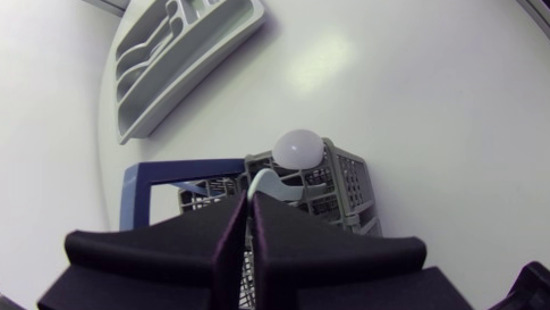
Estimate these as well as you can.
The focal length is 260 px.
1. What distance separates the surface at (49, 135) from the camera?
0.503 m.
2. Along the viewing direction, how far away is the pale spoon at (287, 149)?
0.139 m.
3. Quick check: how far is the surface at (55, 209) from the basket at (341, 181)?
0.645 m.
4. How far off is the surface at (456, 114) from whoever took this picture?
0.209 m.
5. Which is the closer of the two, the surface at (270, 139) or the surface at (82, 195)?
The surface at (270, 139).
